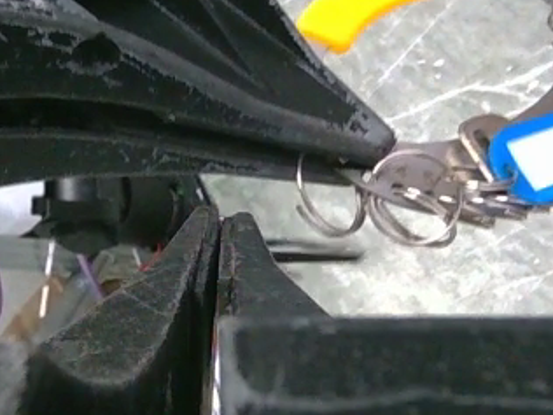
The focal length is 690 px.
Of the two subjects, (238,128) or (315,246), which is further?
(315,246)

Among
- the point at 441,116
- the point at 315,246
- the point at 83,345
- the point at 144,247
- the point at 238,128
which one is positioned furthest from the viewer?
the point at 144,247

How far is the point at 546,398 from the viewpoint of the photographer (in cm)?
3.8

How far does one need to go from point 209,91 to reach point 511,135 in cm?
8.3

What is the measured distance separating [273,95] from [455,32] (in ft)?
1.172

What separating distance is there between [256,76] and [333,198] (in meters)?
0.357

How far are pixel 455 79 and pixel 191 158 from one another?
0.358 meters

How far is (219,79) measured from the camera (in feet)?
0.472

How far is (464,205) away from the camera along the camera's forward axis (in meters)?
0.174

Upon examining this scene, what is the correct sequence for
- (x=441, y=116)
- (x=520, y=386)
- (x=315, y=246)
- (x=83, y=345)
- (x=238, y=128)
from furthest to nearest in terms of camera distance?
(x=315, y=246) > (x=441, y=116) > (x=238, y=128) > (x=83, y=345) > (x=520, y=386)

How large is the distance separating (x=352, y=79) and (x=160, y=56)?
15.80 inches

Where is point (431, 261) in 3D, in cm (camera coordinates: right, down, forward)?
(10.3, 3.5, 46.9)

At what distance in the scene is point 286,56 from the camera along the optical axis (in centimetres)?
17.0

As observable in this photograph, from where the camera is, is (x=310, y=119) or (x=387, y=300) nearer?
(x=310, y=119)

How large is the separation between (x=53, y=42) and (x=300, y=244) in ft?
1.356

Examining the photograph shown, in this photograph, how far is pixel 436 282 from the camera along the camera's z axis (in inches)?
18.33

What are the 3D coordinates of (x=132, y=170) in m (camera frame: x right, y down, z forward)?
(-0.033, -0.009, 0.157)

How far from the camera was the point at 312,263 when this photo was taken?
20.38 inches

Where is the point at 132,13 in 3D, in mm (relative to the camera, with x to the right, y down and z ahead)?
(-33, -44, 153)

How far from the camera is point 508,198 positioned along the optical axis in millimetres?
175

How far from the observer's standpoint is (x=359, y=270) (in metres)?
0.497

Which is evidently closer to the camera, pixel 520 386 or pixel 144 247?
pixel 520 386

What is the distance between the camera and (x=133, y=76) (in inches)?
5.24
